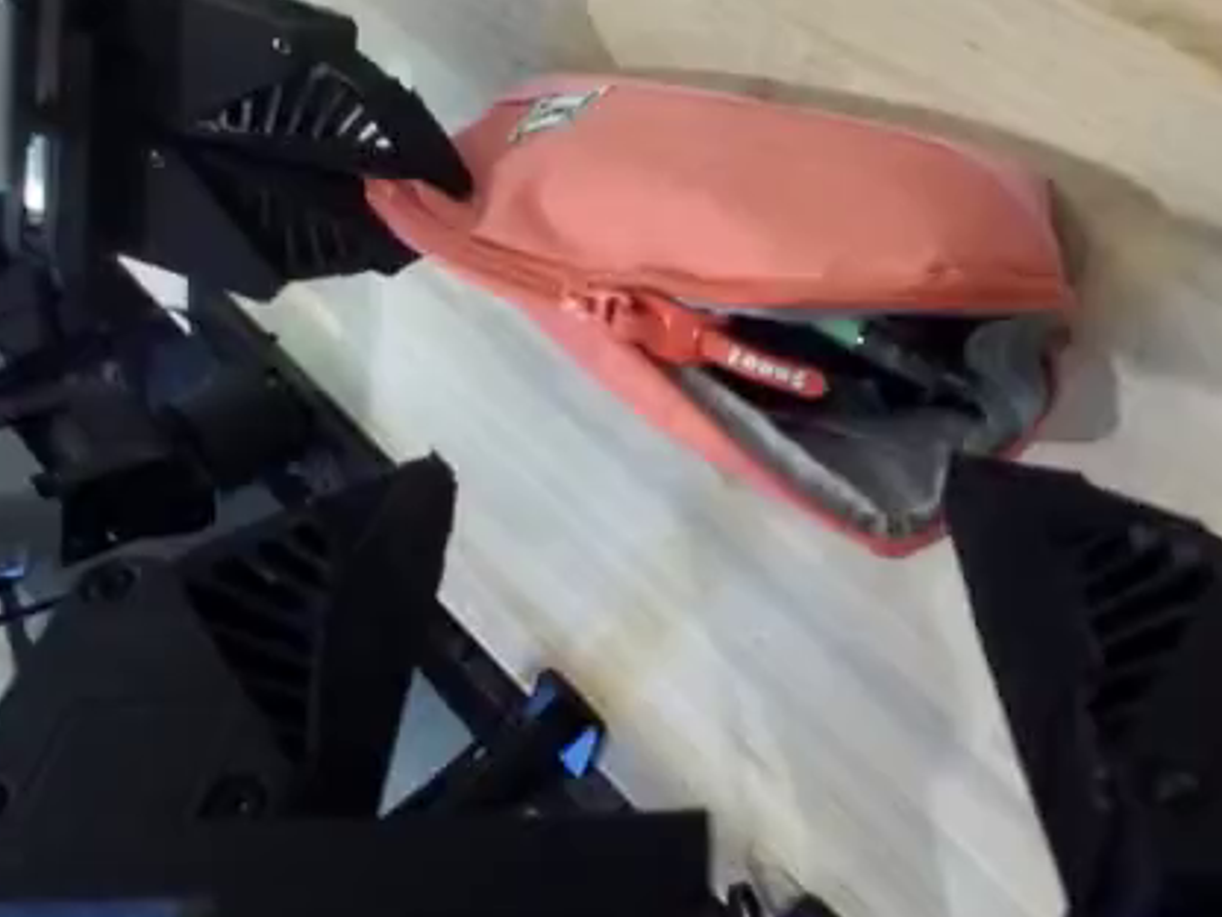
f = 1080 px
Query: Grasp planning: width of the bag?
Result: 0.092 m
